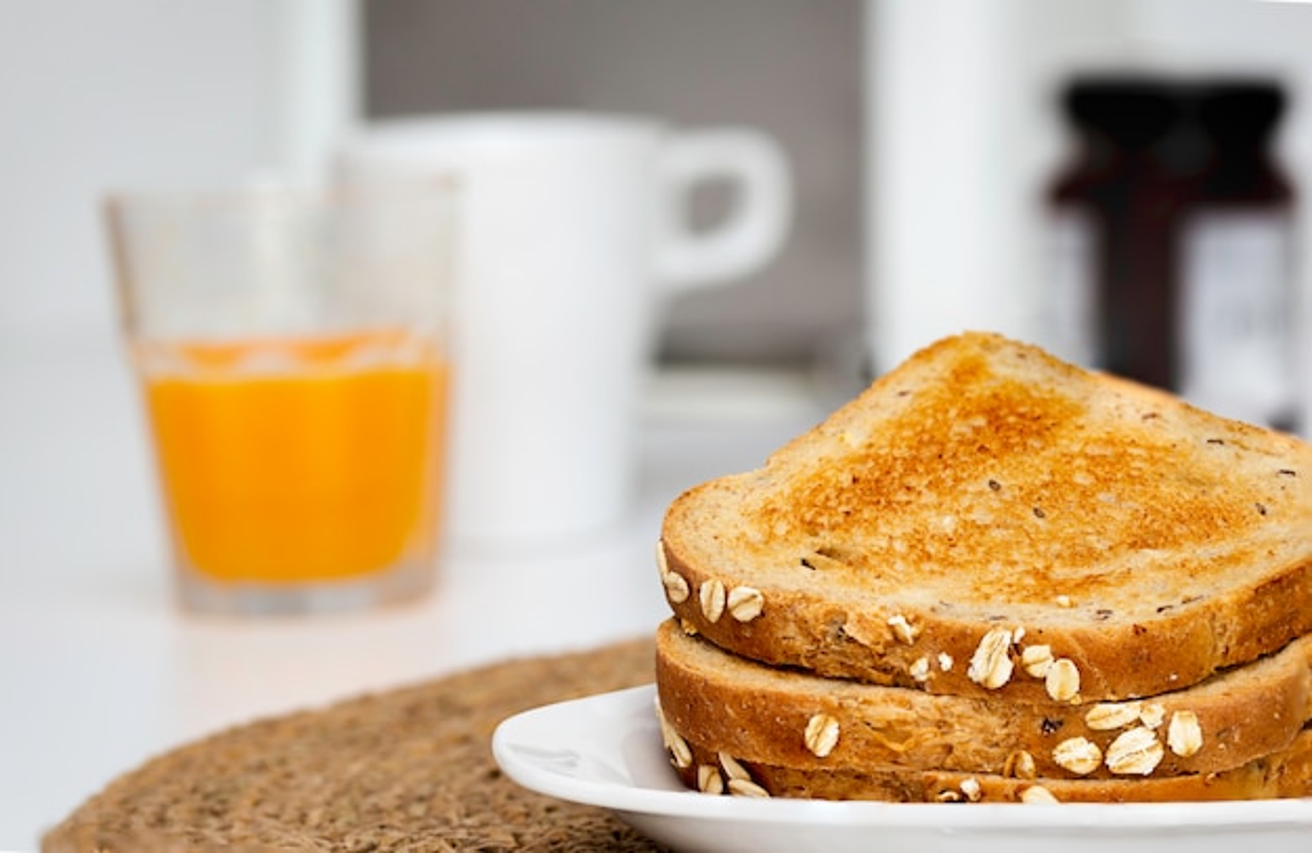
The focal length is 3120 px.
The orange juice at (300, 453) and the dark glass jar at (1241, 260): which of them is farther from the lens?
the dark glass jar
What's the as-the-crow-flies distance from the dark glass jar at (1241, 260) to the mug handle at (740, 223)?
24.7 centimeters
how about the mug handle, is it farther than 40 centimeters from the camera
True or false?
true
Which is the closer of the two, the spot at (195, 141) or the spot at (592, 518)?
the spot at (592, 518)
